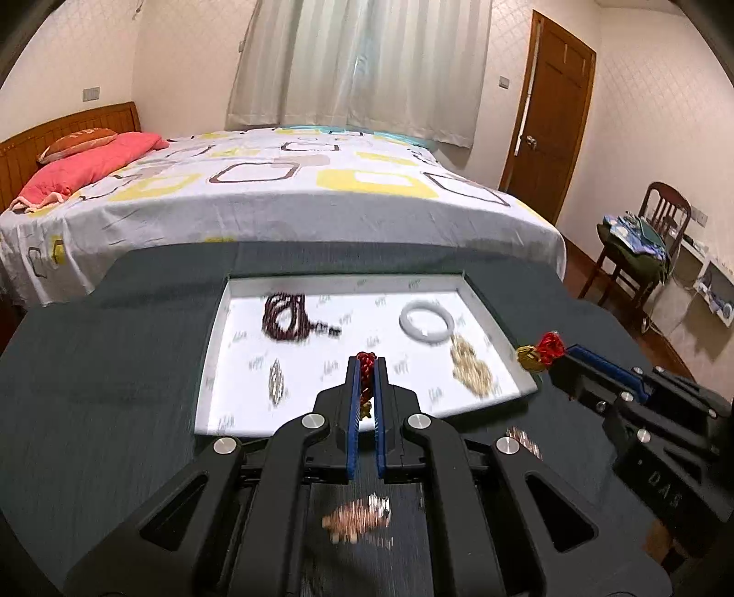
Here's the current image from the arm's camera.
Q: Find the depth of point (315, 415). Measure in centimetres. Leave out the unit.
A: 7.9
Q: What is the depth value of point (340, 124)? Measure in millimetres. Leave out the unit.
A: 1544
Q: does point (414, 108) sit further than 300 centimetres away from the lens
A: no
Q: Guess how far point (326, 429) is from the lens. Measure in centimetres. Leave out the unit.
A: 7.5
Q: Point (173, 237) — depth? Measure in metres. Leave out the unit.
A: 0.469
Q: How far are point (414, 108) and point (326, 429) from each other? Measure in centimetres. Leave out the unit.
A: 192.3
